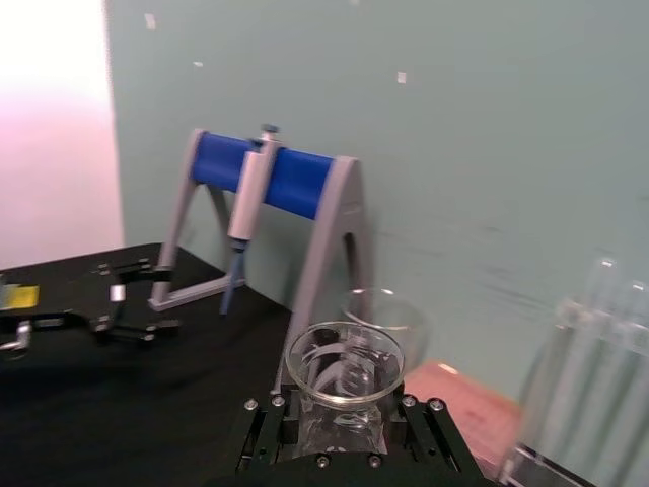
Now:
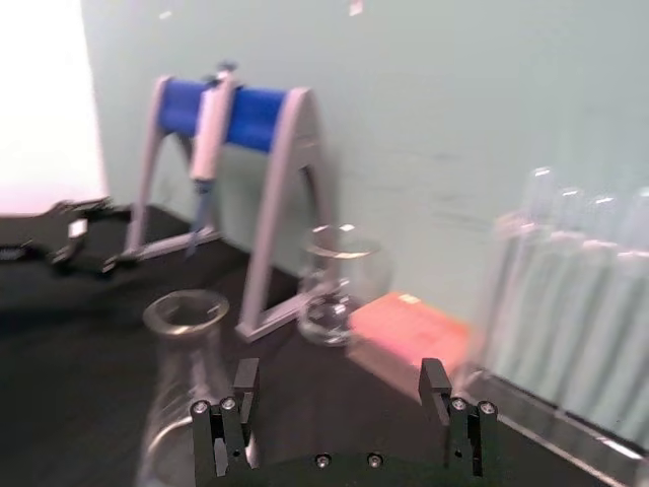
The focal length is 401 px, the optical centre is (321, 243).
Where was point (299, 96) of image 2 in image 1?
[347, 166]
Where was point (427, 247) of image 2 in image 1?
[470, 316]
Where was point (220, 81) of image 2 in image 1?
[263, 143]
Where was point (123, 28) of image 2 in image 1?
[153, 74]
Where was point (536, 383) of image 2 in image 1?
[590, 469]
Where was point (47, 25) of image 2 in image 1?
[78, 68]
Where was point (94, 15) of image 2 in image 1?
[125, 60]
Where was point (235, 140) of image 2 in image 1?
[275, 201]
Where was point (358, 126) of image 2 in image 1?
[399, 190]
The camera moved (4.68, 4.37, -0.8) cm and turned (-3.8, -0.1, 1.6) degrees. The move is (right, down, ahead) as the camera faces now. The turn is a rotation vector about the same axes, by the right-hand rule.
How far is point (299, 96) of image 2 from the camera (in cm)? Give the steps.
Same point in image 1: (347, 166)
Lens distortion: small
Corrected for the turn = (347, 166) rotated by (3.8, 0.1, -1.6) degrees = (346, 137)
Parallax in x = 346 − 299 = 47 px
Pixels from centre = 346 − 321 = 25 px
Depth = (focal length × move right − pixels from centre × move ahead) ÷ parallax = (401 × 4.68 − 25 × (-0.8)) ÷ 47 = (1876.68 − (-20)) ÷ 47 = 1896.68 ÷ 47 = 40.4 cm
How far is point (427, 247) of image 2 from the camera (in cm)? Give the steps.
Same point in image 1: (470, 316)
Lens distortion: small
Corrected for the turn = (470, 316) rotated by (3.8, 0.1, -1.6) degrees = (471, 285)
Parallax in x = 471 − 427 = 44 px
Pixels from centre = 471 − 321 = 150 px
Depth = (focal length × move right − pixels from centre × move ahead) ÷ parallax = (401 × 4.68 − 150 × (-0.8)) ÷ 44 = (1876.68 − (-120)) ÷ 44 = 1996.68 ÷ 44 = 45.4 cm
